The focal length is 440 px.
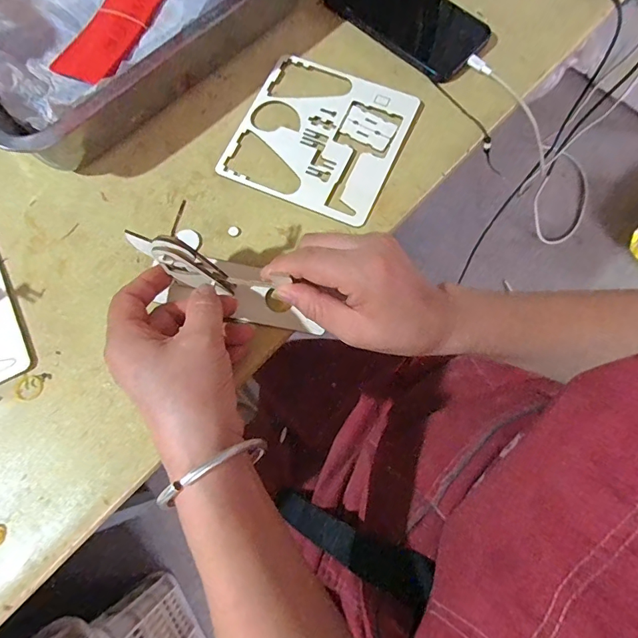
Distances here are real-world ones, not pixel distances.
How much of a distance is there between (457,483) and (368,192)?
9.86 inches

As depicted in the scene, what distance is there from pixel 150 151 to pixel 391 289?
269 millimetres

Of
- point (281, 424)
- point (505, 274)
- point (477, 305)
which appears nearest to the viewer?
point (477, 305)

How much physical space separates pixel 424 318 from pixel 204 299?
148 mm

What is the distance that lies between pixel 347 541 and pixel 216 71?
452 mm

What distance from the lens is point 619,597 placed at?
0.181 meters

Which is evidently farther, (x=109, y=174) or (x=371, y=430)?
(x=371, y=430)

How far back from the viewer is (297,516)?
47.6cm

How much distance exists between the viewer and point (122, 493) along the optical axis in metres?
0.310

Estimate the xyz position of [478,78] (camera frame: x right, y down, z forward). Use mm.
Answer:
(150, -227, 411)

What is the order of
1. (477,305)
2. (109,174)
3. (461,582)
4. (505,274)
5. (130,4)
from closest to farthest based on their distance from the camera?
(461,582)
(477,305)
(109,174)
(130,4)
(505,274)

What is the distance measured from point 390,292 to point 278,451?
36.1 cm

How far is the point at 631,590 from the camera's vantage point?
0.181 meters

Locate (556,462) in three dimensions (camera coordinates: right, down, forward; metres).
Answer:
(0.128, 0.078, 0.236)

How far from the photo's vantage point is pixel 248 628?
23.1 centimetres

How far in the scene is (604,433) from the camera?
233 millimetres

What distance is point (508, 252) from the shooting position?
114.7 cm

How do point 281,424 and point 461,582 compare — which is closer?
point 461,582

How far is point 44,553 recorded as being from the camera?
298 mm

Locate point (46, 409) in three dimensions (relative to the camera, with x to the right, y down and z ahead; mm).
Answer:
(-206, 69, 328)

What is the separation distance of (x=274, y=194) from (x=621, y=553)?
0.332 m

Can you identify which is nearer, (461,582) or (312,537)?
(461,582)

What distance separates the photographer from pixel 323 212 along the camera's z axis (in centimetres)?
37.3
